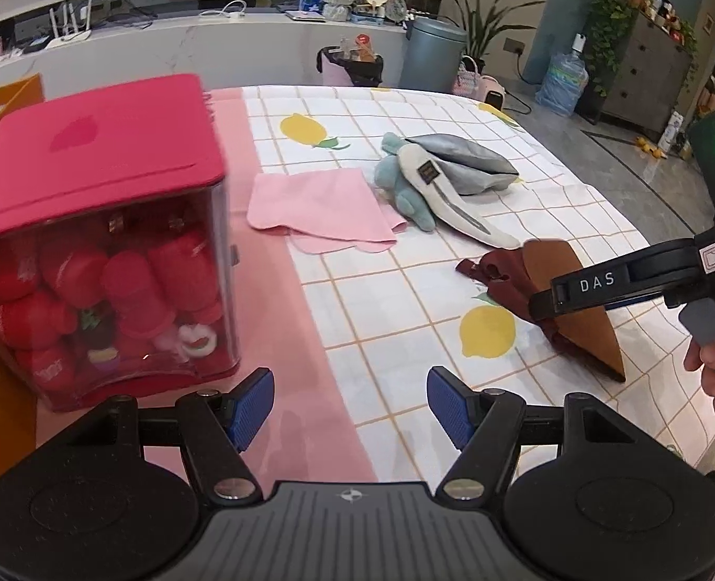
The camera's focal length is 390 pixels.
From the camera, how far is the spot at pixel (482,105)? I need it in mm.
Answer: 565 millimetres
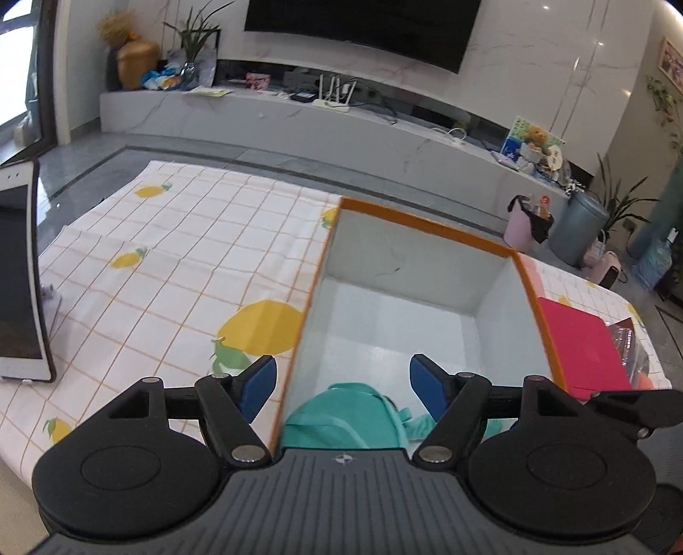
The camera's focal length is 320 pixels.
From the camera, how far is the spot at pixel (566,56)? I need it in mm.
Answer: 1110 millimetres
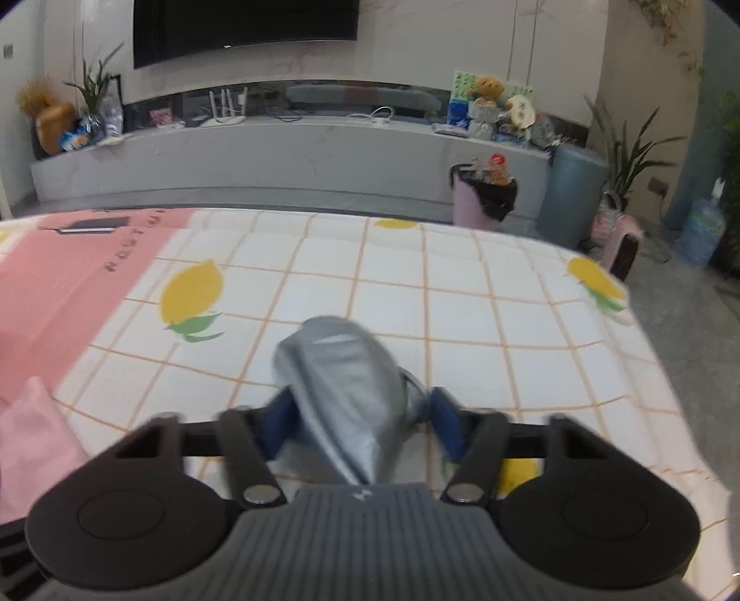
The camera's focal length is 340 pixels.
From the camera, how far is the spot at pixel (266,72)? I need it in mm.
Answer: 1283 millimetres
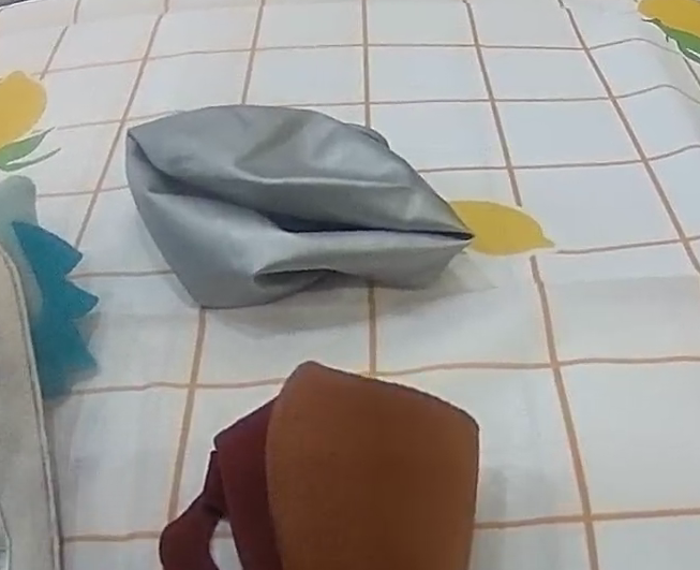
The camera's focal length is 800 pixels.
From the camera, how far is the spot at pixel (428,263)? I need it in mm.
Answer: 215 millimetres
